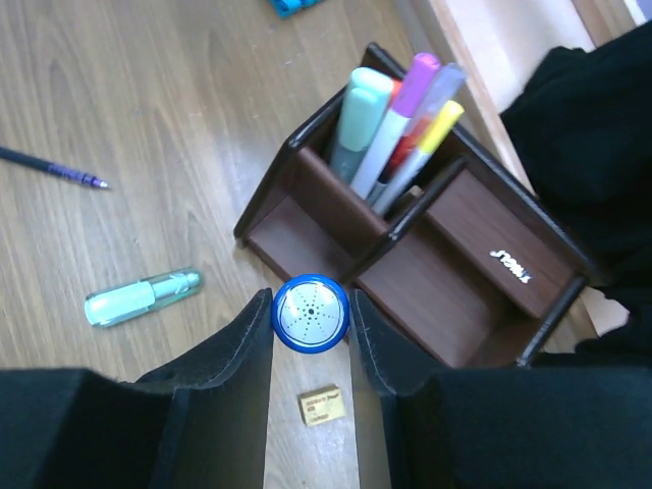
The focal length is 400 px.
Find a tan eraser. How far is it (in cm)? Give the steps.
Pixel: (322, 404)
Endpoints: (302, 411), (342, 399)
Size in the image = sqrt((342 - 302)^2 + (411 - 399)^2) = 42 px
Real size ≈ 3.2 cm
Depth = focal length * real size / size in the image = 400 * 3.2 / 42 = 30.5 cm
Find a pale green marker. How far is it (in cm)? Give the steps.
Pixel: (112, 306)
Endpoints: (139, 280), (147, 310)
Size in the image = sqrt((147 - 139)^2 + (310 - 280)^2) = 31 px
Real size ≈ 2.4 cm
Depth = focal length * real size / size in the image = 400 * 2.4 / 31 = 31.0 cm
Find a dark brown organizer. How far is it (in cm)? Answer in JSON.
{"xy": [424, 264], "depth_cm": 27.0}
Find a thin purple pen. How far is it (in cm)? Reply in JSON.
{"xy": [10, 155], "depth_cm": 30.9}
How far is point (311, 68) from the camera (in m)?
0.38
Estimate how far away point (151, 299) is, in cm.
30.3
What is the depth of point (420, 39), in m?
0.40
